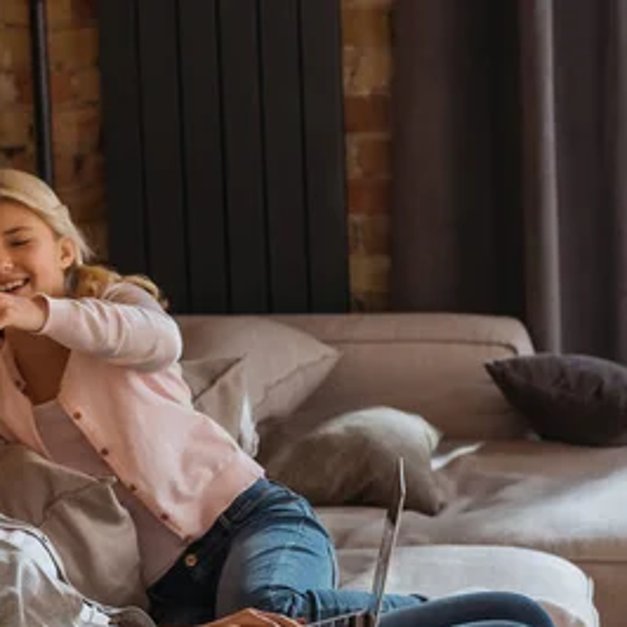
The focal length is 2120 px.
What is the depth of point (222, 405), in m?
3.711
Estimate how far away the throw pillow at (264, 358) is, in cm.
413.3
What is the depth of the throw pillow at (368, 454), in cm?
377.7
